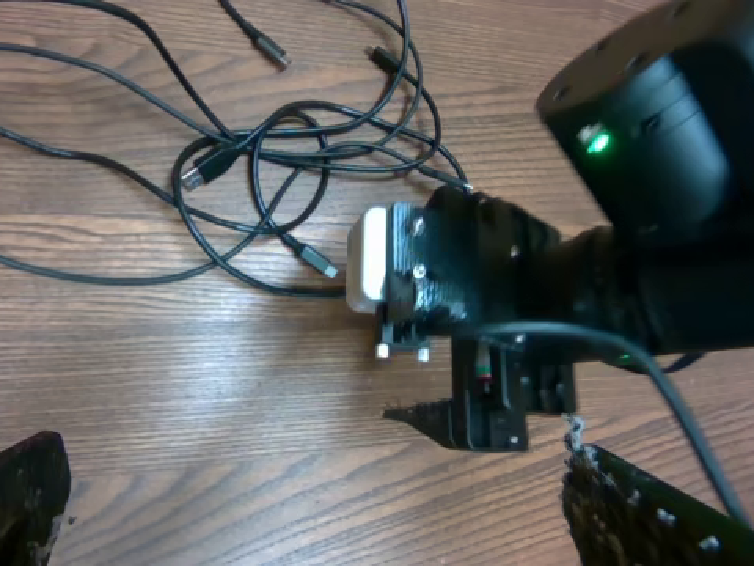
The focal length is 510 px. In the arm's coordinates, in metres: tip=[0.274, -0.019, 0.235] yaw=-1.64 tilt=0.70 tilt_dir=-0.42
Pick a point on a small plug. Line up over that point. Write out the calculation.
Small plug: pixel (215, 162)
Spot straight below the gripper: (214, 407)
Gap right in the picture ≈ -0.007 m
Gap up in the picture ≈ 0.164 m
Picture right, in the arm's axes = (cos(yaw), sin(yaw)) = (cos(-1.64), sin(-1.64)) = (-0.069, -0.998)
Picture up, in the arm's axes = (-sin(yaw), cos(yaw)) = (0.998, -0.069)
Move = gap right × picture right + gap up × picture up = -0.007 × (-0.069, -0.998) + 0.164 × (0.998, -0.069) = (0.164, -0.004) m
Goal = tip + move = (0.274, -0.019) + (0.164, -0.004) = (0.438, -0.023) m
Distance to move = √(0.164² + (-0.004)²) = 0.164 m
Lined up before moving (within 0.02 m)? 0.164 ≥ 0.02, so no
